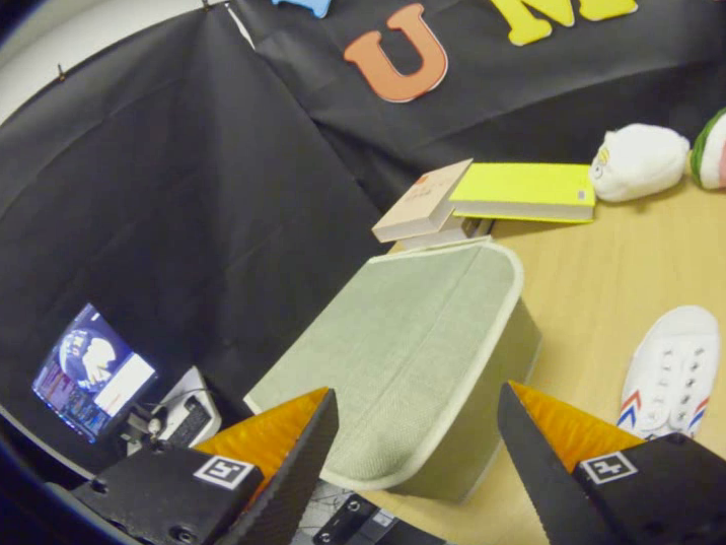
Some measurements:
The tan book at (422,201) lies at roughly 0.623 m from the camera.
Judging by eye, the light wooden table at (633,278) is 0.307 m from the camera.
The z-distance from the camera to the white plush toy at (639,161) is 0.338 m.
The depth of the spot at (189,162) is 0.901 m.
The distance from the camera to the spot at (147,268) is 0.873 m.
The spot at (590,376) has a depth from the camera of 0.257 m.
In camera coordinates, the yellow book at (526,191) has a depth of 0.493 m.
A straight line from the light wooden table at (633,278) to the tan book at (422,201) would be 0.423 m long.
